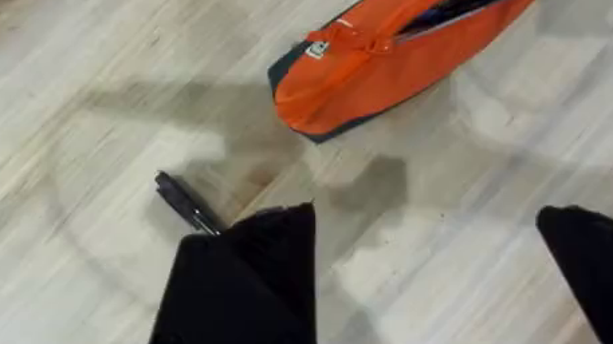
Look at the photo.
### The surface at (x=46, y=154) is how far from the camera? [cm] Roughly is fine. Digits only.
38

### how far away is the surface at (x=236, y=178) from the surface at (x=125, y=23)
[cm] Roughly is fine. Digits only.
15

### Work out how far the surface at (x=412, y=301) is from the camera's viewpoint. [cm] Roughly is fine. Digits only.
45

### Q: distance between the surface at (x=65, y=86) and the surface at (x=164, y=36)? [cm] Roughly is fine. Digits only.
9

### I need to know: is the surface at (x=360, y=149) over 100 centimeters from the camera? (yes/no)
no

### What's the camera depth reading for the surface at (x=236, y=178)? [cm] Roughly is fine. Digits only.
41

